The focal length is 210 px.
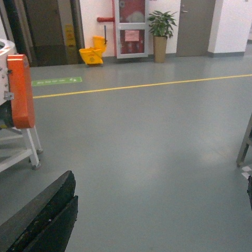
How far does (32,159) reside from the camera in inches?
63.19

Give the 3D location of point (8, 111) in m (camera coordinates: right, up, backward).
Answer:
(-0.662, 0.081, -1.270)

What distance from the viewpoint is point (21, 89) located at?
50.23 inches

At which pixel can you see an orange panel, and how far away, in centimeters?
(21, 92), 127.6 centimeters

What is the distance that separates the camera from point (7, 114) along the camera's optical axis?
1.267m

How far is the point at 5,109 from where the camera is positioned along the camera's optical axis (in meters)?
1.262

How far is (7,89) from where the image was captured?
4.113 feet

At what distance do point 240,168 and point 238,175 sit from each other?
86 millimetres

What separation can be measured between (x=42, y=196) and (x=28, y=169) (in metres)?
1.733

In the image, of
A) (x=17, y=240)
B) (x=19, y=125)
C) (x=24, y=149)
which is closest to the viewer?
(x=17, y=240)

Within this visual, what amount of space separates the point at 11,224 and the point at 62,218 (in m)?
0.022

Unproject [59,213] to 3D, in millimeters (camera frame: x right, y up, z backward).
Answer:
(-26, -35, -86)

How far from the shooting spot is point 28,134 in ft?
4.935

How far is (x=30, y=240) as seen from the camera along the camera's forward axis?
2.73 inches

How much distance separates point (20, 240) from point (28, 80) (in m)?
1.425

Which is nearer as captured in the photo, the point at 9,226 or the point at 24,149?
the point at 9,226

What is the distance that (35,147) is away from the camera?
1.766 m
